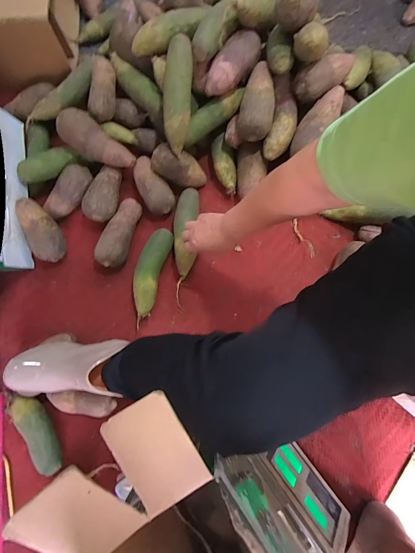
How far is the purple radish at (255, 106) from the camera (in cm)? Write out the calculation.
Edge pixels: (264, 60), (248, 142)
Real size ≈ 17.6 cm
Size in the image = √((264 - 248)² + (142 - 60)²) = 84 px
Focal length ≈ 280 px
Distance from the camera = focal length · real size / size in the image = 280 · 17.6 / 84 = 58.7 cm
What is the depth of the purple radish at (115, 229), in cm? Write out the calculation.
Edge pixels: (129, 198), (105, 268)
Real size ≈ 17.1 cm
Size in the image = √((129 - 105)² + (268 - 198)²) = 74 px
Distance from the camera = focal length · real size / size in the image = 280 · 17.1 / 74 = 64.7 cm
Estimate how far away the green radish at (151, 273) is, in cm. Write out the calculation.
Edge pixels: (167, 229), (136, 329)
Real size ≈ 23.5 cm
Size in the image = √((167 - 136)² + (329 - 229)²) = 105 px
Distance from the camera = focal length · real size / size in the image = 280 · 23.5 / 105 = 62.7 cm
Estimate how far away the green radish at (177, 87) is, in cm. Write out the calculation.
Edge pixels: (183, 33), (176, 156)
Real size ≈ 24.6 cm
Size in the image = √((183 - 176)² + (156 - 33)²) = 123 px
Distance from the camera = focal length · real size / size in the image = 280 · 24.6 / 123 = 56.0 cm
